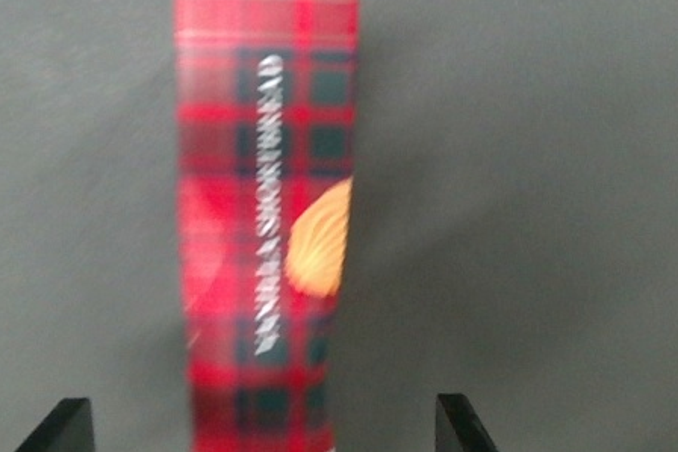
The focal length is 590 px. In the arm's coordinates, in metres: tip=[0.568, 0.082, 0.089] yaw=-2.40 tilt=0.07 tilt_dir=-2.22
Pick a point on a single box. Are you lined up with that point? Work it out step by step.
Single box: pixel (265, 219)
Where the gripper would land: (260, 399)
Offset right in the image ≈ 0.003 m
Offset up in the image ≈ 0.055 m
Image right, in the arm's axes = (cos(yaw), sin(yaw)) = (cos(-2.40), sin(-2.40)) = (-0.737, -0.675)
Image up, in the arm's axes = (-sin(yaw), cos(yaw)) = (0.675, -0.737)
Move = offset right * image right + offset up * image up = 0.003 * (-0.737, -0.675) + 0.055 * (0.675, -0.737) = (0.035, -0.043) m
New position = tip + move = (0.568, 0.082) + (0.035, -0.043) = (0.603, 0.039) m
Distance to move = sqrt(0.035^2 + (-0.043)^2) = 0.055 m
Lined up (within 0.02 m)? 0.055 >= 0.02, so no
